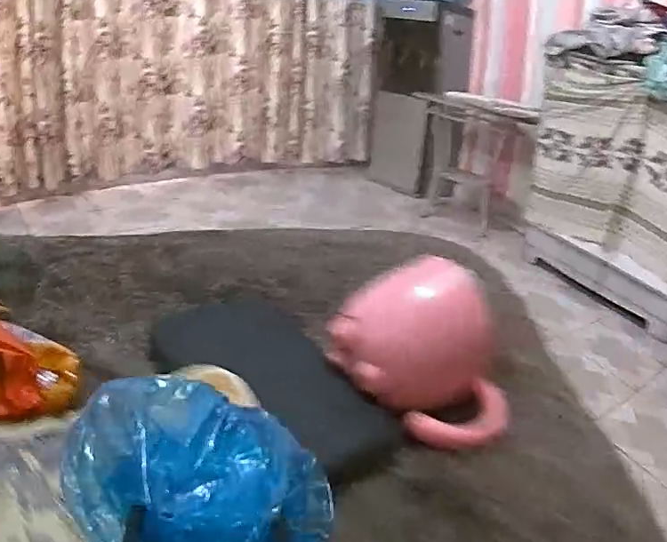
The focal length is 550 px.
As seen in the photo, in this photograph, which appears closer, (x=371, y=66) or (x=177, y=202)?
(x=177, y=202)

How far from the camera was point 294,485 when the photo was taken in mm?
121

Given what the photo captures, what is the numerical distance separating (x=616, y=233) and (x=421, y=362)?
5.916ft

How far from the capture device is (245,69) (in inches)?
100.29

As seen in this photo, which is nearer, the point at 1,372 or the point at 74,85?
the point at 1,372

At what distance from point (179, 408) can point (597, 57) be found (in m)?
2.014

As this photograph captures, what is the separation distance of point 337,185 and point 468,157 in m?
0.677

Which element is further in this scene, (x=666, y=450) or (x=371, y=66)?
(x=371, y=66)

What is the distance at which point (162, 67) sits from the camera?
2.308 m

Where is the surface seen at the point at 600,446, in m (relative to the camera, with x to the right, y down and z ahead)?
(0.162, 0.091, 0.283)

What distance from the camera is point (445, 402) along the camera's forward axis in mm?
275

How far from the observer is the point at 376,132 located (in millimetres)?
2894

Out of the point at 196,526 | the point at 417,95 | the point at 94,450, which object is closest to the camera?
the point at 196,526

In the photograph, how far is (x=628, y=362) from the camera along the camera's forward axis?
1.501 m

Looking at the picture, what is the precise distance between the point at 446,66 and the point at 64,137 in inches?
71.49

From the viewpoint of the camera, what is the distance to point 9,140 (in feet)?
6.509

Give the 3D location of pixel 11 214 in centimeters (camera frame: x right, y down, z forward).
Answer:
(-131.0, -28.5, 199.6)

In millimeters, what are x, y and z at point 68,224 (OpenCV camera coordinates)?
(-987, -206, 1911)

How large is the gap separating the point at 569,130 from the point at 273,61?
144.9 cm

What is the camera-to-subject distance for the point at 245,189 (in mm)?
2485

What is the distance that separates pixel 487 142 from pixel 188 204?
1440 millimetres

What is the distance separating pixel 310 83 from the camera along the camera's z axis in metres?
2.755

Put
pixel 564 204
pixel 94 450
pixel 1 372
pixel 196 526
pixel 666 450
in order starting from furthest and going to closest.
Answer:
pixel 564 204 > pixel 666 450 > pixel 1 372 > pixel 94 450 > pixel 196 526
